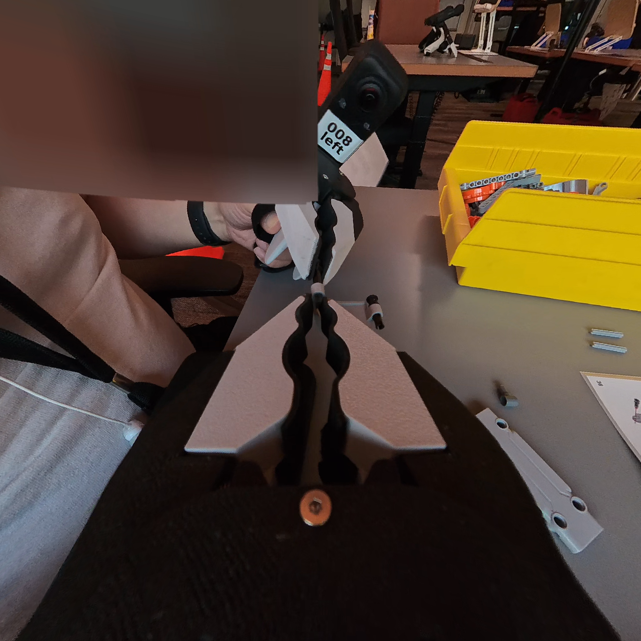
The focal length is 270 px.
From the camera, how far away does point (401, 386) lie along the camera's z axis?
8.1 cm

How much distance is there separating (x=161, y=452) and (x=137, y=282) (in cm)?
42.4

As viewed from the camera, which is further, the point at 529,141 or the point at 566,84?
the point at 566,84

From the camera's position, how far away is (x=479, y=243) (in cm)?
23.4

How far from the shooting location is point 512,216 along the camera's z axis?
210 millimetres

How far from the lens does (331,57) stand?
1.51m

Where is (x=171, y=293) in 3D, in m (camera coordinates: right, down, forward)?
(-0.228, -0.041, 0.411)

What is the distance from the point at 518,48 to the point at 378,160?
3.68m

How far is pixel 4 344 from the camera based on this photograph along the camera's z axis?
0.14m

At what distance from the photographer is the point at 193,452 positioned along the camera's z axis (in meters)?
0.06

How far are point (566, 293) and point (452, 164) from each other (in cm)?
22.4

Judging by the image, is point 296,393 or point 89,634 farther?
point 296,393

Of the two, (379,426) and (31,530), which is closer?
(379,426)

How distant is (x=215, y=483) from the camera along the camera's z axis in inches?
2.28

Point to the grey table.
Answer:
(433, 364)

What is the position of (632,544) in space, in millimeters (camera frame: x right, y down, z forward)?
(162, 116, 140)

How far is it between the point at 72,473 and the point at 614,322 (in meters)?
0.43

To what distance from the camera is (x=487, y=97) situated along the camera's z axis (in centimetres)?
126.9
